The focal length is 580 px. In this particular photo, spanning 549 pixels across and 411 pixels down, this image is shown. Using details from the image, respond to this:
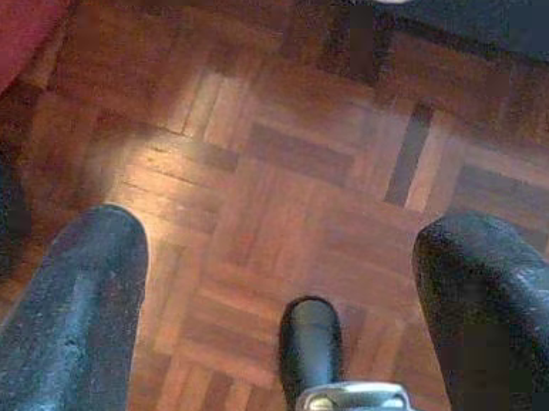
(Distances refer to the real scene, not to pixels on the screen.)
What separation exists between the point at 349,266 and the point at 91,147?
13.32 inches

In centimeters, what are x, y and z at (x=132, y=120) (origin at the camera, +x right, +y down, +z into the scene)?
(-17.1, -10.3, 68.5)

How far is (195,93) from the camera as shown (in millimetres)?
691

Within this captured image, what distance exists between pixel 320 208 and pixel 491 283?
612mm

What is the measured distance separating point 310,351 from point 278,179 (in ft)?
0.663

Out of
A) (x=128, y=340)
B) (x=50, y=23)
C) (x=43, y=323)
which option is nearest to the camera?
(x=43, y=323)

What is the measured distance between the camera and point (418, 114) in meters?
0.702

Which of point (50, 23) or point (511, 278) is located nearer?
point (511, 278)

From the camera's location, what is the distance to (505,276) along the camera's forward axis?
77mm

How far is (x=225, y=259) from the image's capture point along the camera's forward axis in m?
0.681

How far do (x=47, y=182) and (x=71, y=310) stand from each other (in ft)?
2.162

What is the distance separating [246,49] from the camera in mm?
696

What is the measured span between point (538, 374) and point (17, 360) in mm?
57

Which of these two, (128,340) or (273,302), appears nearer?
(128,340)

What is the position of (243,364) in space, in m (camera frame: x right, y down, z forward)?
(-0.037, 0.187, 0.676)

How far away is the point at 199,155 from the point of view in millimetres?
687

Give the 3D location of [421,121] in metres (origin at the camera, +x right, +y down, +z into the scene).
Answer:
(0.175, -0.101, 0.701)

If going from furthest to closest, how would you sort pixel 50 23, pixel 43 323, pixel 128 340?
1. pixel 50 23
2. pixel 128 340
3. pixel 43 323

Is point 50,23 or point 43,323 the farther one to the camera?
point 50,23

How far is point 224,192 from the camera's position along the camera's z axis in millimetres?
686

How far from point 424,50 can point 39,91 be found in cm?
46.7

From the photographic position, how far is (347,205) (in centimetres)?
69.2

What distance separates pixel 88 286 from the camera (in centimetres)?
7.0
